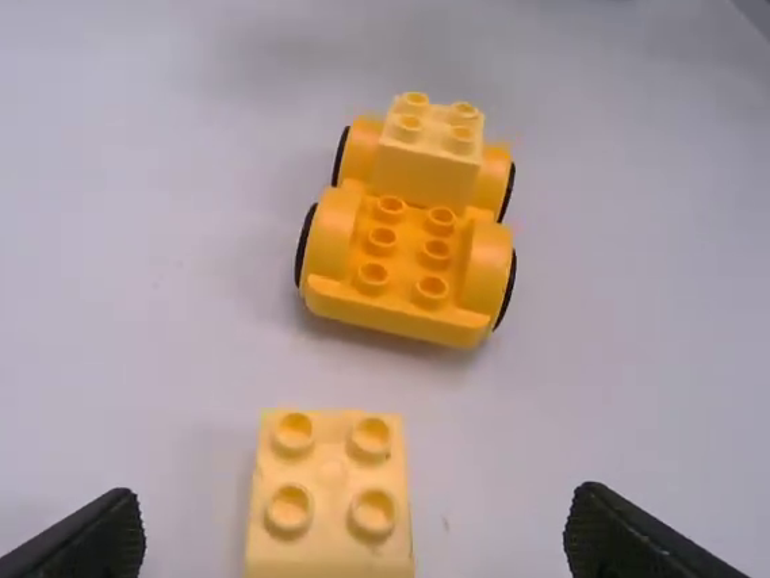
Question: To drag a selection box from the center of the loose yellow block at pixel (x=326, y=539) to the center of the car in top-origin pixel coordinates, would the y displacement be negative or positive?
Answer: Negative.

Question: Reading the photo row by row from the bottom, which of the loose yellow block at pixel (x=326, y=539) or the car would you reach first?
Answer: The loose yellow block.

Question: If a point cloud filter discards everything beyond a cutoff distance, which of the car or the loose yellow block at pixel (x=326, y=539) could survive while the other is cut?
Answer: The loose yellow block.

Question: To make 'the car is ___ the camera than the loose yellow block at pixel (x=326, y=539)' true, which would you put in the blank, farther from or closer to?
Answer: Farther from.

